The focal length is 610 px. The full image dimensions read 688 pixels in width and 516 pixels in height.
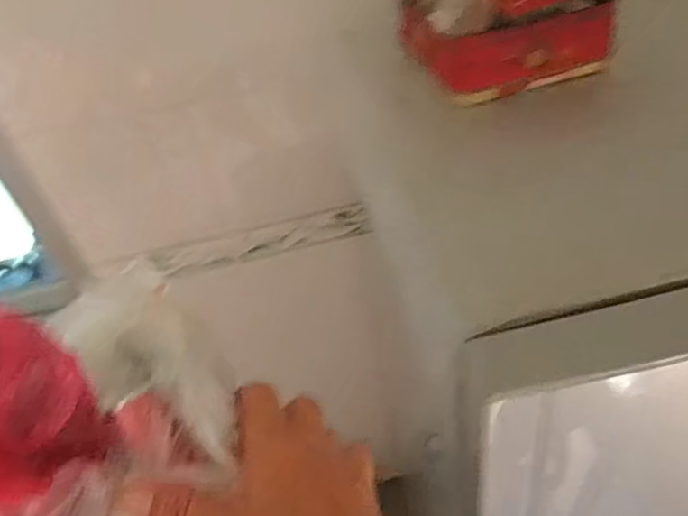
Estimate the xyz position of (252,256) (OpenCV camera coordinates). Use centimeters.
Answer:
(-15.8, -0.3, 110.3)

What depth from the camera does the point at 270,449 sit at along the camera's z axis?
0.289 meters

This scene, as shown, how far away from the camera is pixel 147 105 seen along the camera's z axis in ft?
3.034

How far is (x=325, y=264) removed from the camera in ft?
3.270

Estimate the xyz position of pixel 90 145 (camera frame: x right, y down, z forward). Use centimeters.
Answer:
(-36.8, -16.6, 93.1)

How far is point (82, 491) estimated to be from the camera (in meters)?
0.268

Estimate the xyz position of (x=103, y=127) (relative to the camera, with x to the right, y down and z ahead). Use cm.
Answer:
(-34.6, -19.1, 92.1)

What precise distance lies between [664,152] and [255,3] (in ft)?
2.039

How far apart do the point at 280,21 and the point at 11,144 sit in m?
0.420

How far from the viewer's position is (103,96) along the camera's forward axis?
2.931 ft

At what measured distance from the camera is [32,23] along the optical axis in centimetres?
79.7

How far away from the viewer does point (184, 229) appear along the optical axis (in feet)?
3.437

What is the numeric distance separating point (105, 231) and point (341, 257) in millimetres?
380

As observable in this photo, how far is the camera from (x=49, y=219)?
0.994m

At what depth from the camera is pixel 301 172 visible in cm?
105.6

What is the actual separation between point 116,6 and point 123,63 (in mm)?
79
